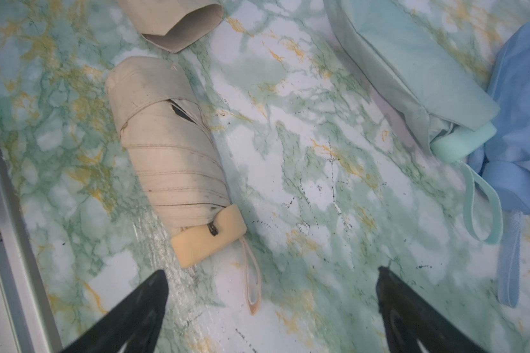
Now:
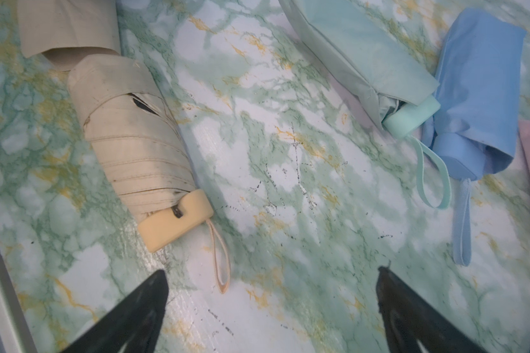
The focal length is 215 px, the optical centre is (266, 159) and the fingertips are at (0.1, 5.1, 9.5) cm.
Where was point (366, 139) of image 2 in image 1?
[408, 159]
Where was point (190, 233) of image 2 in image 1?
[222, 250]
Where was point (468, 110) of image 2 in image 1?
out of view
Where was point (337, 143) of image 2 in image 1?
[376, 162]
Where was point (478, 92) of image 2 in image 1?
out of view
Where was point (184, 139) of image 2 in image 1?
[217, 147]
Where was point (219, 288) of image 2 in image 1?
[249, 308]
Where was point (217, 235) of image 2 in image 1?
[250, 254]
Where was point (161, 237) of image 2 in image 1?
[195, 254]
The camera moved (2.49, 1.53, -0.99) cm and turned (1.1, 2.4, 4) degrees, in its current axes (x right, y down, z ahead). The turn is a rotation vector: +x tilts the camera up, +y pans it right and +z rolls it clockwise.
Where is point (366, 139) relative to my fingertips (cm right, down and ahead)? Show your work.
Match in image 1: (408, 159)
Lens distortion: small
Without the rotation = (408, 159) rotated by (-1.1, -2.4, -4) degrees = (395, 154)
Shift in x = 395 - 366 = 29 px
Pixels from centre = 395 - 266 = 129 px
Depth = (focal length * move right - pixels from centre * move ahead) / shift = (215 * 2.49 - 129 * (-0.99)) / 29 = (535.35 - (-127.71)) / 29 = 663.06 / 29 = 22.9 cm
Right of the camera = (x - centre x) * depth / focal length = (366 - 266) * 22.9 / 215 = 10.7 cm
Down from the camera = (y - centre y) * depth / focal length = (139 - 159) * 22.9 / 215 = -2.1 cm
Offset = (right, down, depth) - fingertips = (10.7, -2.1, 22.9) - (0.1, 5.1, 9.5) = (10.6, -7.2, 13.4) cm
Between the fingers? no
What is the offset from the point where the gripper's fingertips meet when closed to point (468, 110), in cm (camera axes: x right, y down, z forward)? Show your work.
Match in image 1: out of view, so can't triangulate
Estimated depth ~ 20.4 cm
Right of the camera ~ 19.2 cm
Down from the camera ~ -4.4 cm
Offset = (right, down, depth) - fingertips = (19.2, -4.4, 20.4) - (0.1, 5.1, 9.5) = (19.1, -9.5, 10.9) cm
Between the fingers? no
